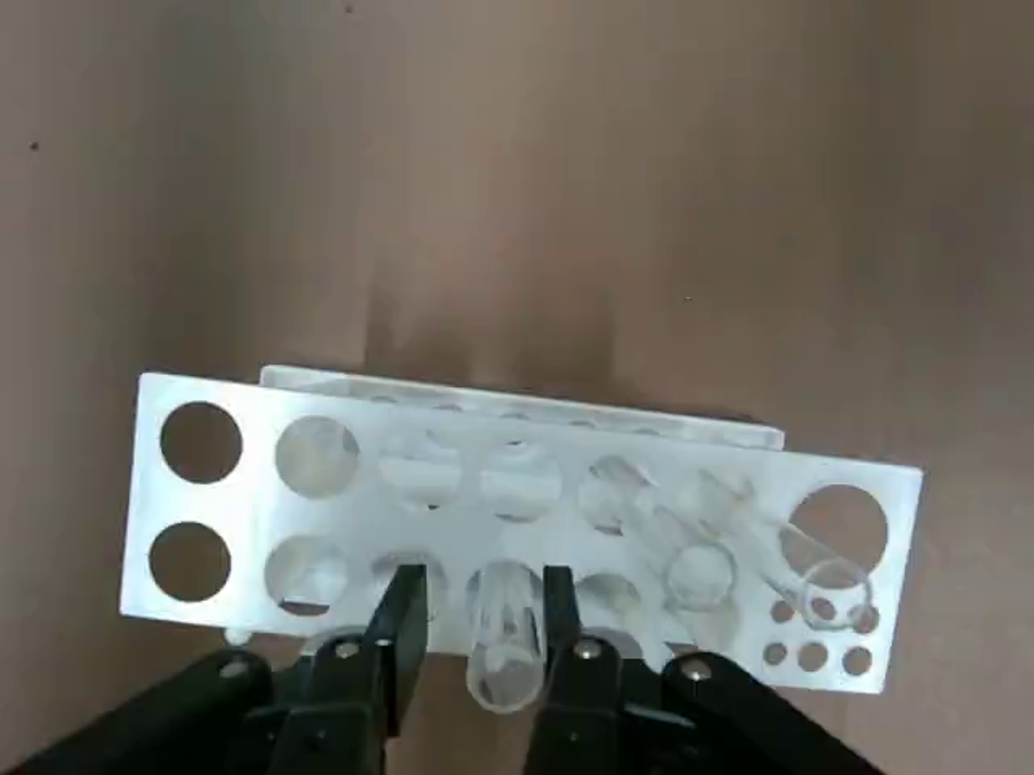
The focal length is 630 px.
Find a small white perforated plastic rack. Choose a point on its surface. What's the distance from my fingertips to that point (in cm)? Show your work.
Where the fingertips would meet: pixel (486, 599), depth ~ 15.6 cm
Small white perforated plastic rack: pixel (364, 475), depth ~ 17.3 cm
Ahead = object depth - fingertip depth = 17.3 - 15.6 = 1.7 cm
Right of the fingertips ~ -3.5 cm
Down from the fingertips ~ -2.9 cm
Straight-line distance = sqrt(ahead**2 + right**2 + down**2) = sqrt(1.7**2 + (-3.5)**2 + (-2.9)**2) = 4.9 cm
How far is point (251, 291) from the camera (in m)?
0.264
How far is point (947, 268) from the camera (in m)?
0.273
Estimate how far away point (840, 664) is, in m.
0.183
